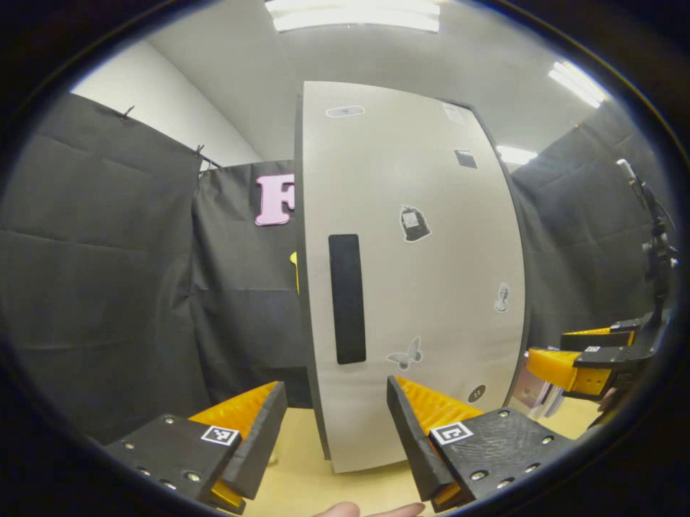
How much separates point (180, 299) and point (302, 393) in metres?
0.768

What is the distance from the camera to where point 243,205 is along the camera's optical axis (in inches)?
44.45

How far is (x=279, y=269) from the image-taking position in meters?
1.031

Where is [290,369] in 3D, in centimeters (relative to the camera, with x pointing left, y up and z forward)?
(22.9, -55.1, 87.7)

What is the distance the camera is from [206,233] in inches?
39.76

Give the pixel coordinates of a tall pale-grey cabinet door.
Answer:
[415, 286]

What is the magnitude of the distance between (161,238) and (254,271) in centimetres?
54.0

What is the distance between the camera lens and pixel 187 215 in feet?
3.413

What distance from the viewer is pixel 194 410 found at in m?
0.703

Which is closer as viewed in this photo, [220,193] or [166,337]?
[166,337]

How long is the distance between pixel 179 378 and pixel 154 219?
89.4cm

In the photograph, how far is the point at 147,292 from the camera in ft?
2.410

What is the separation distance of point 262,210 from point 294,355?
0.839 metres

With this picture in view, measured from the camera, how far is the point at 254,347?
0.887 m

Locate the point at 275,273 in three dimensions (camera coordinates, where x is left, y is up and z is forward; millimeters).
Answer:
(318, -77, 1020)

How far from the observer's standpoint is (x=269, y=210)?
1.150m

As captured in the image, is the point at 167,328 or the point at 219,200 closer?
the point at 167,328
